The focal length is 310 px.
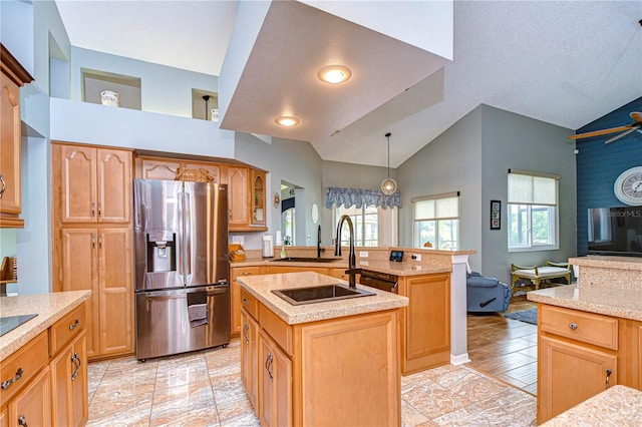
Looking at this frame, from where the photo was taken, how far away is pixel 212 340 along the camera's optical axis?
3287 millimetres

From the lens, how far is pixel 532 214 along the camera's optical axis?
6777mm

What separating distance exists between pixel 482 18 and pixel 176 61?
4.00m

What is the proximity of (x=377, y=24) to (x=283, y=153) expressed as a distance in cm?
344

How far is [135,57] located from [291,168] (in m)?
2.56

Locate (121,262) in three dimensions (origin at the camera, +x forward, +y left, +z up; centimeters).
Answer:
(311, 201, -49)

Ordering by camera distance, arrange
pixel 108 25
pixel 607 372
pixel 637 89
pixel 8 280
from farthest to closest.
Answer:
1. pixel 637 89
2. pixel 108 25
3. pixel 8 280
4. pixel 607 372

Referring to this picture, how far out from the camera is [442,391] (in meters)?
2.49

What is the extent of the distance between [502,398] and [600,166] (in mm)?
7116

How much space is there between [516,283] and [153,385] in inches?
260

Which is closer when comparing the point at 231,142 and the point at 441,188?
the point at 231,142

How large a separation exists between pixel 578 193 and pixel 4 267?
9.93 metres

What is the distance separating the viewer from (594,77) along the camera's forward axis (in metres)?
5.65

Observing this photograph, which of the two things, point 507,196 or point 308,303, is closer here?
point 308,303

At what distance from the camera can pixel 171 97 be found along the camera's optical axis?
12.9 feet

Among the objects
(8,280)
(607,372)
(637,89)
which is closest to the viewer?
(607,372)

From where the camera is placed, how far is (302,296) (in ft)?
6.61

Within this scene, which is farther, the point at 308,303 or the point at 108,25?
the point at 108,25

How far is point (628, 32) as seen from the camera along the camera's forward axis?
187 inches

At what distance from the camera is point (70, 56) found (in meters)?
3.55

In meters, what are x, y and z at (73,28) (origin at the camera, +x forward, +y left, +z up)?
(3.35, 2.69, 2.02)

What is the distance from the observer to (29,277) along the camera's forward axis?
2.66 metres

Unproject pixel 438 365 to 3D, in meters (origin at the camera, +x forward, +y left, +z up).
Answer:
(2.91, -1.11, -1.44)
